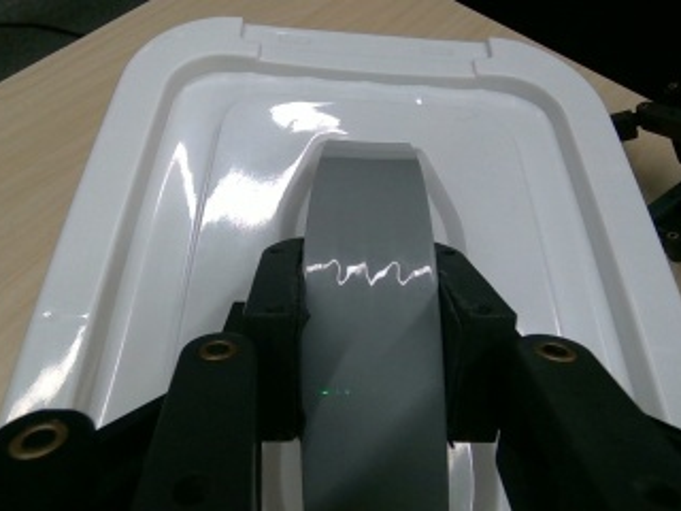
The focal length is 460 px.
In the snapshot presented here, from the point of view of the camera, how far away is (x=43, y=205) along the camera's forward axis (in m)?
0.31

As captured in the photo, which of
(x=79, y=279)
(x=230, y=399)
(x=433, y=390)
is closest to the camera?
(x=230, y=399)

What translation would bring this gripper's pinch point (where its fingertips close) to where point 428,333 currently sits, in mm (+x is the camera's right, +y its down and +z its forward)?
(12, 7, -29)

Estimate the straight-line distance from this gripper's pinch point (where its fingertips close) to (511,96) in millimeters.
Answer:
112

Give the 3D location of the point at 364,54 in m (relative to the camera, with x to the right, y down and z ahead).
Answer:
(0.009, -0.076, 0.174)

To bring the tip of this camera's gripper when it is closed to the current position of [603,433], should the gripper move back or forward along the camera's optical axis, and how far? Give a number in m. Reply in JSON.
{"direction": "back", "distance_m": 0.059}

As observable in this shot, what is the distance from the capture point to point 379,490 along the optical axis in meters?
0.08

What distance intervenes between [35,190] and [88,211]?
9.98 inches

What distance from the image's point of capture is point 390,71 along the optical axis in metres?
0.17

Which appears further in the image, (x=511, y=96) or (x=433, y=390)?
(x=511, y=96)

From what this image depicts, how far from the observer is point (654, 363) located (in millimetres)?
105

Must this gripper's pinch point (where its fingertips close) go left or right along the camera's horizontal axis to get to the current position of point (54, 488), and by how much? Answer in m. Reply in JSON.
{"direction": "left", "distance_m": 0.035}

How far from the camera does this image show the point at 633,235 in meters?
0.14

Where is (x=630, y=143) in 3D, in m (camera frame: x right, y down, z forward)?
(0.240, -0.093, 0.392)

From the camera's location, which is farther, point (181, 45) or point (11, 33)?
point (11, 33)

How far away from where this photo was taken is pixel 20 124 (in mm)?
343

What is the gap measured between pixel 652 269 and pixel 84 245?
147 millimetres

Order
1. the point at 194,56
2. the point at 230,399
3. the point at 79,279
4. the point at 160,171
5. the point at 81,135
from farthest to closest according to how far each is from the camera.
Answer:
the point at 81,135, the point at 194,56, the point at 160,171, the point at 79,279, the point at 230,399

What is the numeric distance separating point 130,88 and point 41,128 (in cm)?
25.4

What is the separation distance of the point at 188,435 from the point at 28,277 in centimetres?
29.4

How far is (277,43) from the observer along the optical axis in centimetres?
17.2

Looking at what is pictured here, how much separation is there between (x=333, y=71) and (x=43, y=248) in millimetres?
240

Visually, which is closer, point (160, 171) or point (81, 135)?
point (160, 171)

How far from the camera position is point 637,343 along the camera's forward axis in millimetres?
111

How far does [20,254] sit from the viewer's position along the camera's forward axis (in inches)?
11.47

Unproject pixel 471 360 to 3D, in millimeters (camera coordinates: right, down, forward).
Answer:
(21, 17, 77)

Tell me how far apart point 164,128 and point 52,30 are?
159.0 centimetres
